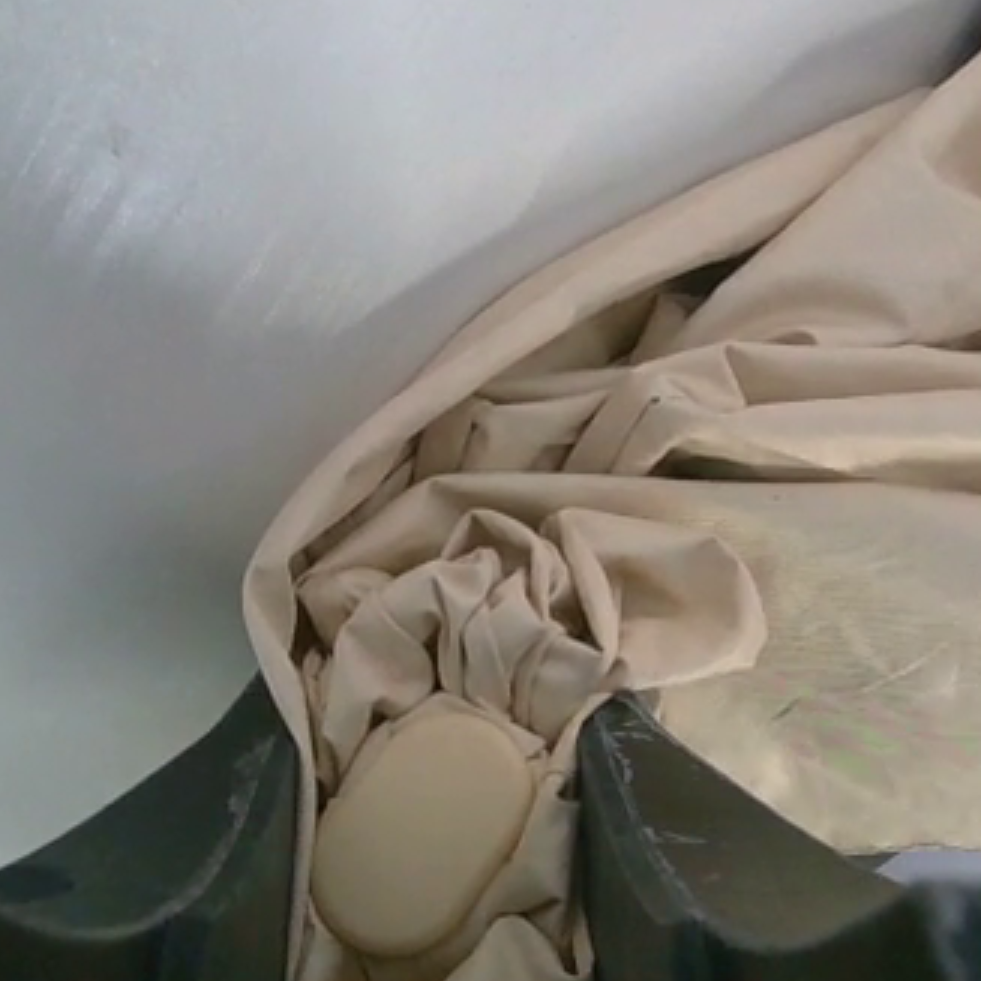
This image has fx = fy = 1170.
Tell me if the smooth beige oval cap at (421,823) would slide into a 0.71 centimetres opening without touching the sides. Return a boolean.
False
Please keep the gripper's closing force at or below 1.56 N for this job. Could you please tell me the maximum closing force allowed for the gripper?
The maximum closing force allowed is 1.56 N.
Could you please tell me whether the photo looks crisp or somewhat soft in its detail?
The photo looks somewhat soft, with fine detail a little blurred.
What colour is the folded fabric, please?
Beige
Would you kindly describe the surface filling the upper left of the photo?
A smooth, pale grey surface
